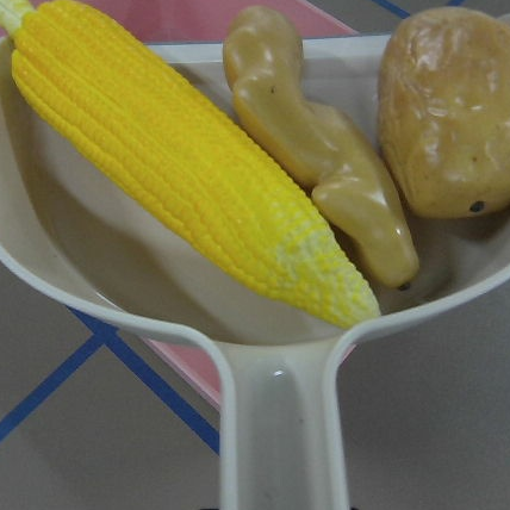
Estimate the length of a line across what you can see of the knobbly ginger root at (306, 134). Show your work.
Actual span ≈ 10.3 cm
Opposite edges: (233, 24), (406, 285)
Span in pixels = √((406 - 233)² + (285 - 24)²) = 313 px
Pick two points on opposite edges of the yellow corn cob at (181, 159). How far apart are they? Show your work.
Actual span ≈ 3.9 cm
Opposite edges: (142, 205), (223, 113)
Span in pixels = √((223 - 142)² + (205 - 113)²) = 123 px
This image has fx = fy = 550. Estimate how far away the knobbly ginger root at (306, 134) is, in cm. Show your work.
Distance = focal length × actual span / span in pixels = 550 × 10.3 / 313 = 18.1 cm
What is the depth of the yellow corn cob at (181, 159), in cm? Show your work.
Distance = focal length × actual span / span in pixels = 550 × 3.9 / 123 = 17.4 cm
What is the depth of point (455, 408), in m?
0.367
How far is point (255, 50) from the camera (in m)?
0.181
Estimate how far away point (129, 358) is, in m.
0.374
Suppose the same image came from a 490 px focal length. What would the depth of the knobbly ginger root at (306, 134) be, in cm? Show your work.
Distance = focal length × actual span / span in pixels = 490 × 10.3 / 313 = 16.1 cm
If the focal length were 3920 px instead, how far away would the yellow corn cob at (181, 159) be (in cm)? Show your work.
Distance = focal length × actual span / span in pixels = 3920 × 3.9 / 123 = 124.3 cm
